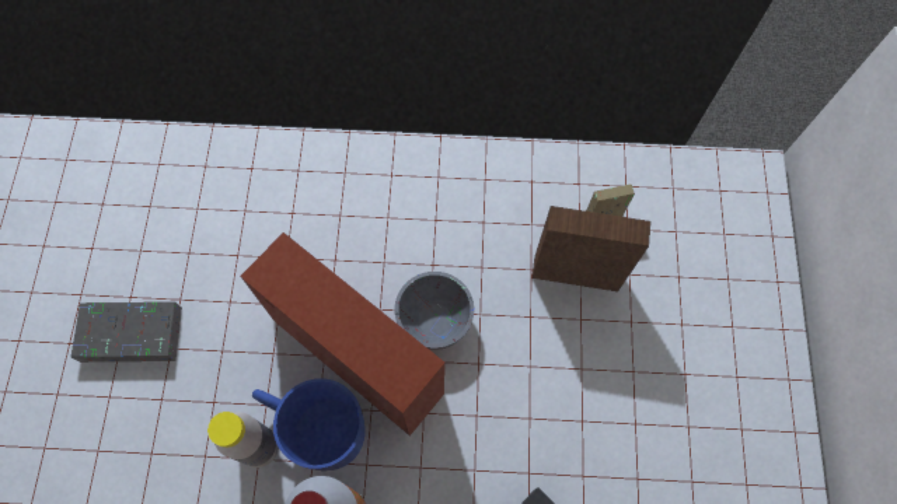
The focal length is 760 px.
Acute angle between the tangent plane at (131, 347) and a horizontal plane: 0°
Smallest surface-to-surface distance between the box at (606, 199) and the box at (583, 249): 5.0 centimetres
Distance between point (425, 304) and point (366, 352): 17.7 centimetres
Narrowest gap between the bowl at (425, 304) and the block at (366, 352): 1.4 centimetres
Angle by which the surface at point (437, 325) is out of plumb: 89°
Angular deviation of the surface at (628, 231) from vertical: 90°
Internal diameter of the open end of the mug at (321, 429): 7.9 centimetres
